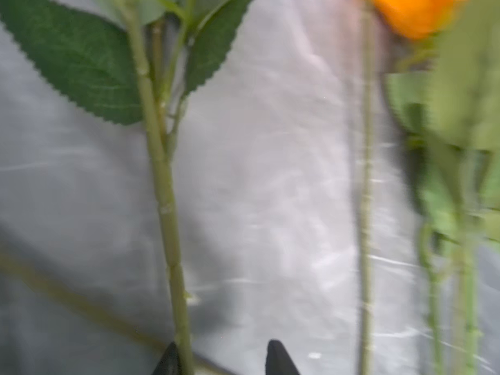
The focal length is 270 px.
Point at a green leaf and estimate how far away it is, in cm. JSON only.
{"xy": [76, 47], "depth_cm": 8.9}
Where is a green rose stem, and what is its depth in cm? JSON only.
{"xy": [160, 165], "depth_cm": 10.2}
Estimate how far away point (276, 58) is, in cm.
12.9
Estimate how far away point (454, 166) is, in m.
0.14
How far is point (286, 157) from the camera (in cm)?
12.9
